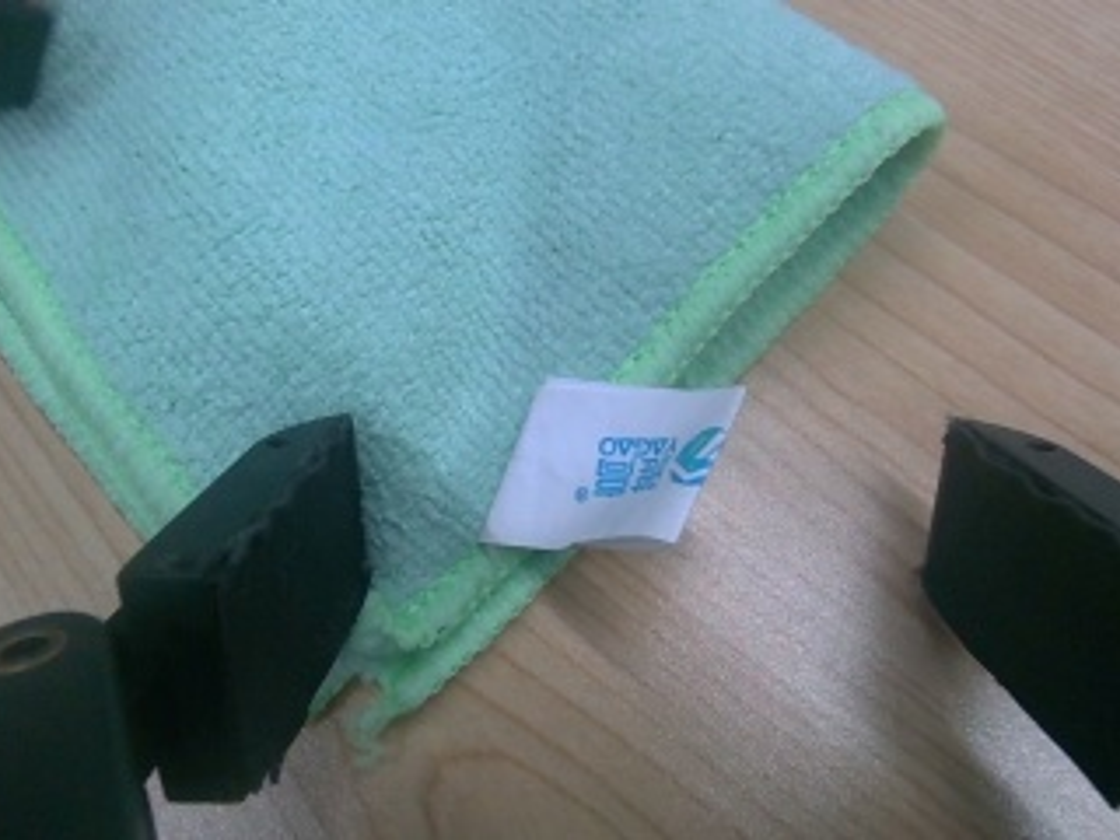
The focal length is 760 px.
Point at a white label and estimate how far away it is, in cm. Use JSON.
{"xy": [621, 446], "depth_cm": 9.5}
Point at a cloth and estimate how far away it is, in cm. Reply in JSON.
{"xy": [372, 208], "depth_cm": 10.2}
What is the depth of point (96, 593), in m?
0.108
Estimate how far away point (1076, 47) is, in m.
0.141
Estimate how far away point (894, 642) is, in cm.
10.0
